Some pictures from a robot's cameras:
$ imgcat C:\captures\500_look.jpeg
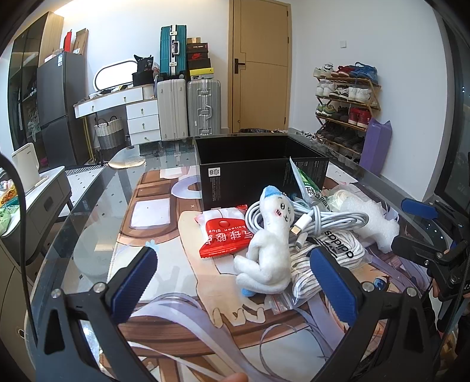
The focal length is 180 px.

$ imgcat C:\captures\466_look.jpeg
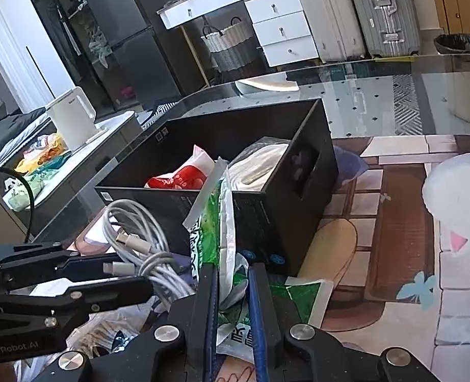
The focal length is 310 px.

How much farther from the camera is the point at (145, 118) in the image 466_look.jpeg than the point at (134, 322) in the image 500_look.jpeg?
2.341 metres
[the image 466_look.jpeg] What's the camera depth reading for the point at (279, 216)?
around 0.175 metres
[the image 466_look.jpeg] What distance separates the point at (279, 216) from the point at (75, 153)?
around 1.146 metres
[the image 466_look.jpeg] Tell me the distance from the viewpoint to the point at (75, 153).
around 1.106 metres
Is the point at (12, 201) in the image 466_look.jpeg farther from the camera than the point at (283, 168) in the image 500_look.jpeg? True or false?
true
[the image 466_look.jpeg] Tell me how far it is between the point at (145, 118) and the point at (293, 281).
around 2.458 metres
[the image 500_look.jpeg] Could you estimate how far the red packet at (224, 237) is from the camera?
around 0.169 metres
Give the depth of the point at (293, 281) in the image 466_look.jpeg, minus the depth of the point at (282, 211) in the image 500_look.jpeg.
0.053 metres
